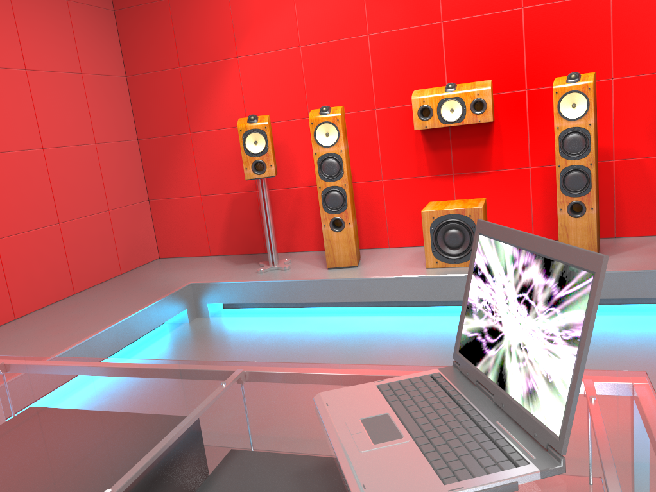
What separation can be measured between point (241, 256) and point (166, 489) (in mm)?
3757

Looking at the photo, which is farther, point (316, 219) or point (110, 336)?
point (316, 219)

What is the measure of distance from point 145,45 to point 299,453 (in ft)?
14.0

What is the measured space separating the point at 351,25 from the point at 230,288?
1.97m

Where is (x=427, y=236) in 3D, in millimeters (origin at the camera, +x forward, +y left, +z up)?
(3451, -605, 58)

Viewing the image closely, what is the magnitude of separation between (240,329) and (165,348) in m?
0.46

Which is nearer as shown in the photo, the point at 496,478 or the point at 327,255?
the point at 496,478

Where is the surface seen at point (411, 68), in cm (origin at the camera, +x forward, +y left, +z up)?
(385, -56, 120)

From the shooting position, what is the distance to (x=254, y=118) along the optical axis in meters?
3.72

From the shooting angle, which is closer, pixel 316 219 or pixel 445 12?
pixel 445 12

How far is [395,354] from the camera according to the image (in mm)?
2901

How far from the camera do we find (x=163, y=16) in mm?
4326

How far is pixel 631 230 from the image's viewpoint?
3.65 meters

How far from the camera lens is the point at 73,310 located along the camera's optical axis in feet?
11.5

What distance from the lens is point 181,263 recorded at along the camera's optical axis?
4541 millimetres

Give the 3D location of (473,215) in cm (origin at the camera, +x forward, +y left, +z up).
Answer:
(334, -85, 18)

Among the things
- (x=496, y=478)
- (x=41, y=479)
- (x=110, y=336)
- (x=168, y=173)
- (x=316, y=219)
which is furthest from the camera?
(x=168, y=173)

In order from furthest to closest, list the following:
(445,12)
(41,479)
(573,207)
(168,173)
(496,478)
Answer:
1. (168,173)
2. (445,12)
3. (573,207)
4. (41,479)
5. (496,478)

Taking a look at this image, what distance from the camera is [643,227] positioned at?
3.62 m

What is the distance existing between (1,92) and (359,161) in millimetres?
2322

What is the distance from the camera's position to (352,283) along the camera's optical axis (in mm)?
3483

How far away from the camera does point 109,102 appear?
171 inches

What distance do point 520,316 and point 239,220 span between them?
3820 millimetres
